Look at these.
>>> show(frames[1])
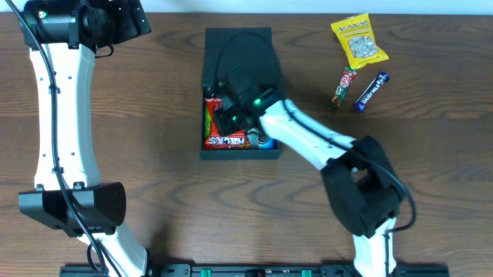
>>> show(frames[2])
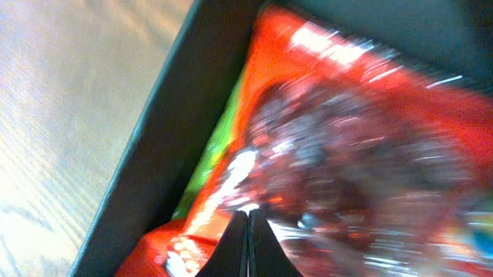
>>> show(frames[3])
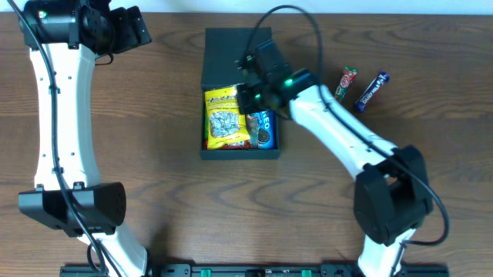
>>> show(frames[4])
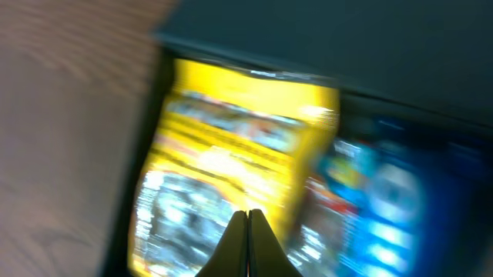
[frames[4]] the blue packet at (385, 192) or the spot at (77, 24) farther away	the spot at (77, 24)
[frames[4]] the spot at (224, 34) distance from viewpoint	14.1cm
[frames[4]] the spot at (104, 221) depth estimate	28.3cm
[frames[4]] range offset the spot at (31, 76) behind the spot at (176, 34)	17.5cm
